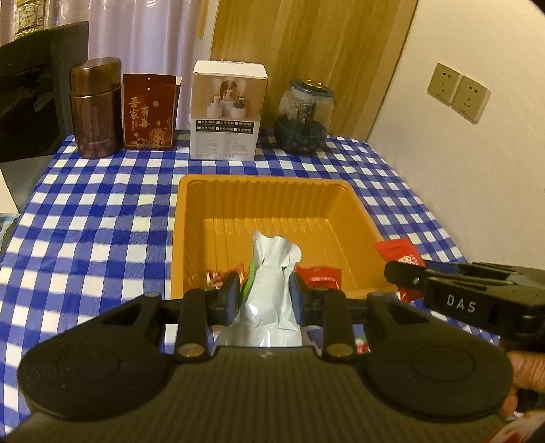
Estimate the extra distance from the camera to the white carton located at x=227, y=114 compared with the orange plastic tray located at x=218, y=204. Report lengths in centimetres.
6.0 centimeters
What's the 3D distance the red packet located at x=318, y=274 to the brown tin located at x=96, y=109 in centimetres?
47.5 centimeters
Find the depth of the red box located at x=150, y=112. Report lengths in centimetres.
42.7 centimeters
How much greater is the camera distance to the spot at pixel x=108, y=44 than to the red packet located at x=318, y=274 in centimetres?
59.3 centimeters
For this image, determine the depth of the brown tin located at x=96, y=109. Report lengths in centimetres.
36.8 centimeters
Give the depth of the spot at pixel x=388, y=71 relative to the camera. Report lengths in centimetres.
57.9 centimeters
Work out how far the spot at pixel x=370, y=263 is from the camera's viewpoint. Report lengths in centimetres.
33.2 centimeters
